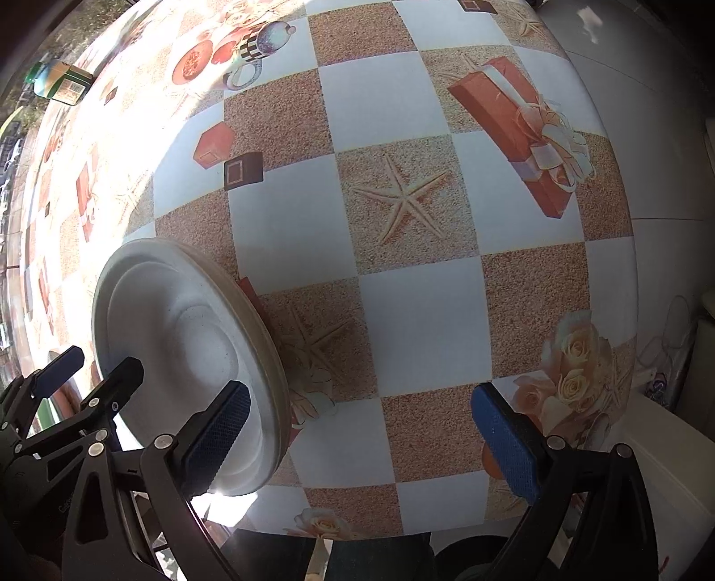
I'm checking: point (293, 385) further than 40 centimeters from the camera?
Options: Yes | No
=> No
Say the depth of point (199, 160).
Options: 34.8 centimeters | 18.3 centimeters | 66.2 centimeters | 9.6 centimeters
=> 18.3 centimeters
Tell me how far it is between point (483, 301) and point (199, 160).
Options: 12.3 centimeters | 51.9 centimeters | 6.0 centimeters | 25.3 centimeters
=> 25.3 centimeters
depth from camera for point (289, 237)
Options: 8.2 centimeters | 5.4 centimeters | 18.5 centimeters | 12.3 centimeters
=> 18.5 centimeters
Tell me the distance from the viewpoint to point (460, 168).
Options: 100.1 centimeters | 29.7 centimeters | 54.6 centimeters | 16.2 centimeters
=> 16.2 centimeters
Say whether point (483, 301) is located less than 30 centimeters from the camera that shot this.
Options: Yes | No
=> Yes
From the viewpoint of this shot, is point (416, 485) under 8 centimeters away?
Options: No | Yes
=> No
